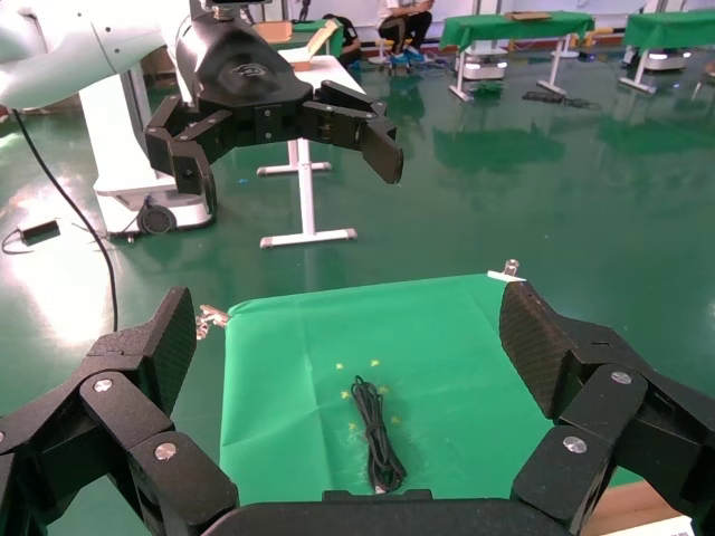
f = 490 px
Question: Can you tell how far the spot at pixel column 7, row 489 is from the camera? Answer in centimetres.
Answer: It's about 7.1 centimetres away.

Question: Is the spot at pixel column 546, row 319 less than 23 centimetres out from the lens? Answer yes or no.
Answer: Yes

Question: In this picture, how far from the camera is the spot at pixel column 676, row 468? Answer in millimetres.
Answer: Depth: 98 millimetres.

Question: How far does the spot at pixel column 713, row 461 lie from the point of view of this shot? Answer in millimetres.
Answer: That's 93 millimetres.

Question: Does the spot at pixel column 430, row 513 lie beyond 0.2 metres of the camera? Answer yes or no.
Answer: No

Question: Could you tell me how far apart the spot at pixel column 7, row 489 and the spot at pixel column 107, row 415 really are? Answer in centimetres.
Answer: Just about 1.9 centimetres.

